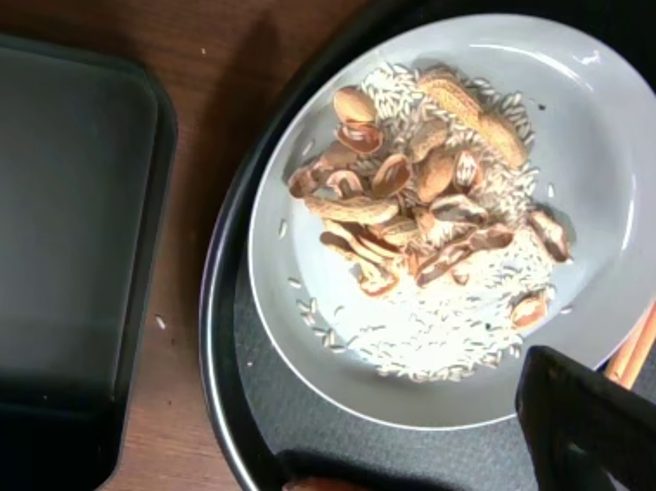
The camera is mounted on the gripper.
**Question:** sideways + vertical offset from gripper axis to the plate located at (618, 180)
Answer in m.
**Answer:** right: 0.162 m, down: 0.037 m

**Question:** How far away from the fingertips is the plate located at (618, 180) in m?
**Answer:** 0.227 m

